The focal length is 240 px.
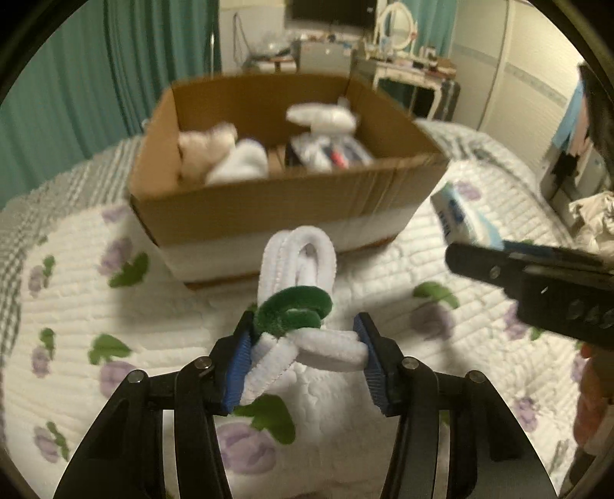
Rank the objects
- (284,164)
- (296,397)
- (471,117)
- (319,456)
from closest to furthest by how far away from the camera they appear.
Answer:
1. (319,456)
2. (296,397)
3. (284,164)
4. (471,117)

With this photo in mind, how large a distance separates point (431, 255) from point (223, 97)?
27.1 centimetres

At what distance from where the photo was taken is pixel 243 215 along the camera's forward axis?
0.357ft

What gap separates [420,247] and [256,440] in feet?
0.722

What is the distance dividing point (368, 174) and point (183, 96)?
0.207 metres

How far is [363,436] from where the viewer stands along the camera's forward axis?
11.6cm

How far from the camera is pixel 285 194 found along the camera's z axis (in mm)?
106

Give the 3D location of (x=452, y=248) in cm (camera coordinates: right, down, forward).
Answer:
(9.3, -0.6, 12.9)

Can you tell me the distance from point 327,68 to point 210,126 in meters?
1.619

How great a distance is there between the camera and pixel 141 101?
1260mm

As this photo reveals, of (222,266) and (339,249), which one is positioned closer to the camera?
(222,266)

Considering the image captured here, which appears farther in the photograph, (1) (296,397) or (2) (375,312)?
(2) (375,312)

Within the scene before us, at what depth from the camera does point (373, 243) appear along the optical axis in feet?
0.632

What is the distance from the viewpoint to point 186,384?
0.061 metres

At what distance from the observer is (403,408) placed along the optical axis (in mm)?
59

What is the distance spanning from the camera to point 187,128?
20.8cm

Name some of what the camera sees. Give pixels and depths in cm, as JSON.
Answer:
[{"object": "open cardboard box", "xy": [269, 204], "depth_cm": 10.7}]

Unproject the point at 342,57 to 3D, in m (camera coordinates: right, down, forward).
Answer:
(0.270, -1.437, 1.227)
